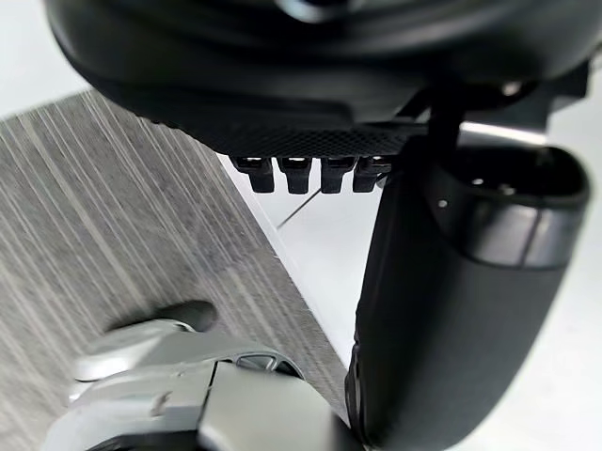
**Question:** In this photo, does the spot at pixel (x=151, y=154) lie less than 1 m from the point the shot was taken from? Yes or no?
**Answer:** Yes.

**Question:** Which one is less deep in the scene, the spot at pixel (x=163, y=207) or the spot at pixel (x=515, y=335)?
**Answer:** spot at pixel (x=515, y=335)

**Question:** Where along the depth axis is the spot at pixel (x=211, y=268), counting from the camera? (Unit: meters)
**Answer:** 0.574

**Question:** What's the distance from my viewpoint to the floor @ (x=114, y=225)? (Unit: meters)
**Answer:** 0.528

**Question:** Is the spot at pixel (x=124, y=297) more than 0.4 m from where the picture was taken? Yes or no?
**Answer:** Yes.

**Question:** What's the distance from my viewpoint to the spot at pixel (x=180, y=287)? (Unit: meters)
**Answer:** 0.551

